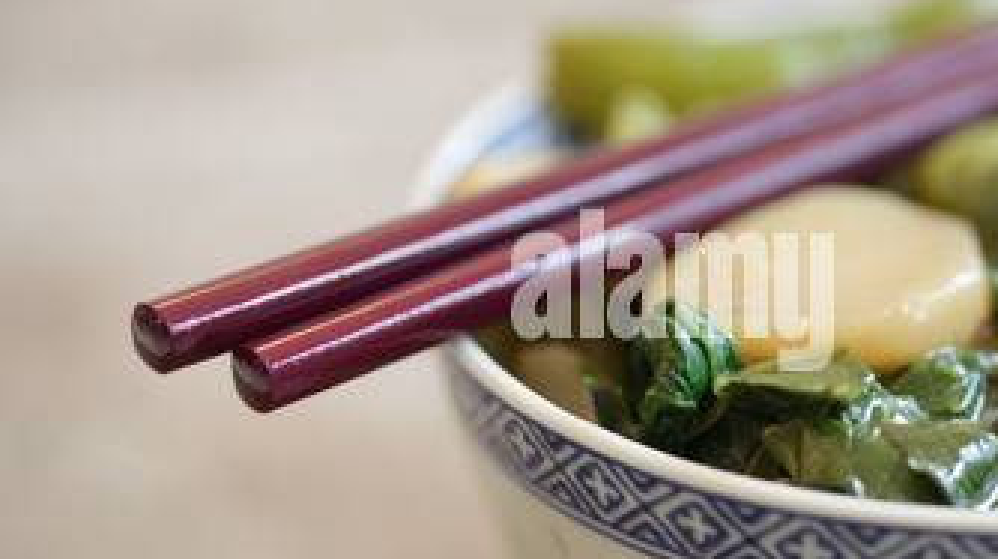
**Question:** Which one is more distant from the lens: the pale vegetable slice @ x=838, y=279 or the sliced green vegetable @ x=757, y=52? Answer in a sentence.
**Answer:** Of the pale vegetable slice @ x=838, y=279 and the sliced green vegetable @ x=757, y=52, the camera is farther from the sliced green vegetable.

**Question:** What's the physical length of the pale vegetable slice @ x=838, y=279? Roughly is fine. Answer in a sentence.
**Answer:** The overall length of the pale vegetable slice @ x=838, y=279 works out to 3 centimetres.

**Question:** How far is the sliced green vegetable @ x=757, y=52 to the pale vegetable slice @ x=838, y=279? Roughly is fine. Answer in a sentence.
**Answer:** The straight-line distance between the sliced green vegetable @ x=757, y=52 and the pale vegetable slice @ x=838, y=279 is 8 centimetres.

